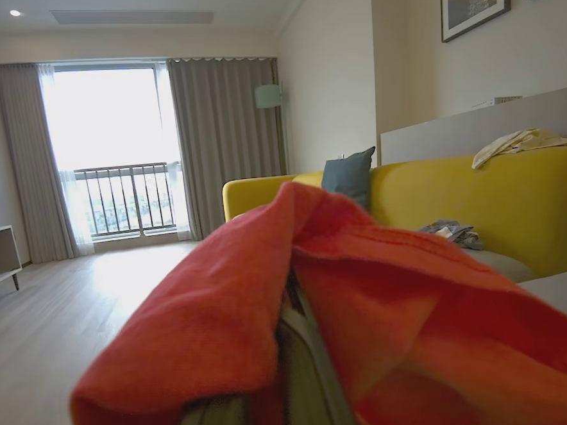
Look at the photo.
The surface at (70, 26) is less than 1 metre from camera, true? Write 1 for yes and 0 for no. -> 0
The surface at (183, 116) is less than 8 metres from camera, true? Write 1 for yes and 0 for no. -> 1
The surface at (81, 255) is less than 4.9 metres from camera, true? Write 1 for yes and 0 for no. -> 1
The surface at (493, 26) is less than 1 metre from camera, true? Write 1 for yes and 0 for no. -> 0
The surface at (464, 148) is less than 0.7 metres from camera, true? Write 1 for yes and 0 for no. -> 0
